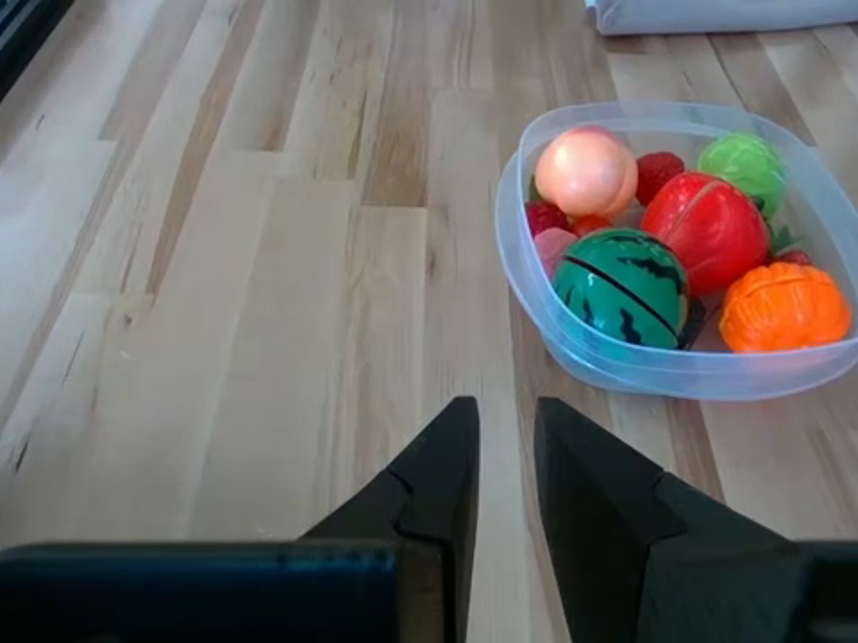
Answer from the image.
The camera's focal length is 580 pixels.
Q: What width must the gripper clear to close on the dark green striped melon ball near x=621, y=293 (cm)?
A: 5.7
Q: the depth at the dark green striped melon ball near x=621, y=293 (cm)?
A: 24.0
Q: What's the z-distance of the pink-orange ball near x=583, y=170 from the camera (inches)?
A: 11.3
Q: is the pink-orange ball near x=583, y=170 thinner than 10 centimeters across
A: Yes.
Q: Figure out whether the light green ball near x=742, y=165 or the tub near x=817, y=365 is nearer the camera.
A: tub
